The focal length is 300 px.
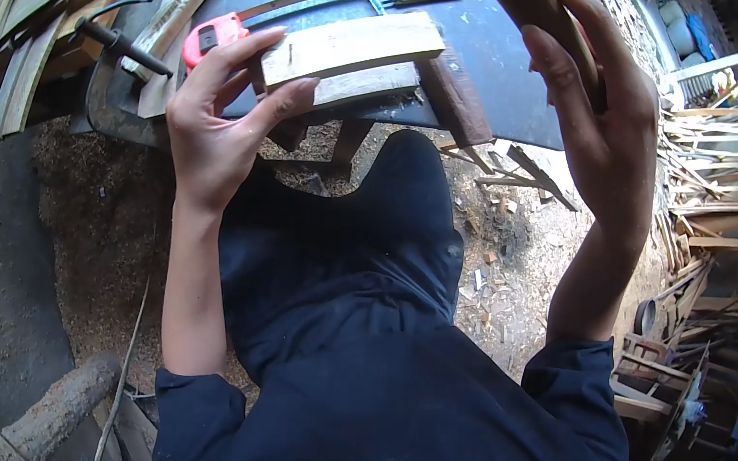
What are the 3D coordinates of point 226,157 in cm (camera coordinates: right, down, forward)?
(-9.9, -5.1, 18.6)

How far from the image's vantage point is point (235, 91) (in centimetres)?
21.4

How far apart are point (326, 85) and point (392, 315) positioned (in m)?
0.32

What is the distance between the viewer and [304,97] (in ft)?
0.65

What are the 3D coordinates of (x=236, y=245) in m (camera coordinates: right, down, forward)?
(-0.194, 0.022, 0.405)

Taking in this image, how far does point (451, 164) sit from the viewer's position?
1.08 meters

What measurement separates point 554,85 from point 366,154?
2.895 feet

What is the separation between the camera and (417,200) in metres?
0.51

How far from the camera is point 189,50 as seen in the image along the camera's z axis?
0.21m

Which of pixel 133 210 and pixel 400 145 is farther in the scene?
pixel 133 210

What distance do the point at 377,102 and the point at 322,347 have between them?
0.30 metres

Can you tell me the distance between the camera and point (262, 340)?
1.245 ft

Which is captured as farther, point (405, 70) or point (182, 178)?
point (405, 70)

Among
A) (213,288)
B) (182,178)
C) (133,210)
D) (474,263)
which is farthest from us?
(474,263)

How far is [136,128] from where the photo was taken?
0.664 ft

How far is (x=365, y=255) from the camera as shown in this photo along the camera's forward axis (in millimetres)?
453

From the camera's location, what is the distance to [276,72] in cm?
17.6

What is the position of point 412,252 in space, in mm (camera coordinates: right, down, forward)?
(70, 36, 473)

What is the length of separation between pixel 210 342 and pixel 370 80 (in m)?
0.31

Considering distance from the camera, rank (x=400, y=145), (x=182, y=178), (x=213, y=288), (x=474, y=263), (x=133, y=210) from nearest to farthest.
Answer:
(x=182, y=178) → (x=213, y=288) → (x=400, y=145) → (x=133, y=210) → (x=474, y=263)

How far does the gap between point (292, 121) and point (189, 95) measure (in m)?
0.41

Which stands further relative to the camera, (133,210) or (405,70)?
(133,210)

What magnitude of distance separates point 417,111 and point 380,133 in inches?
28.91
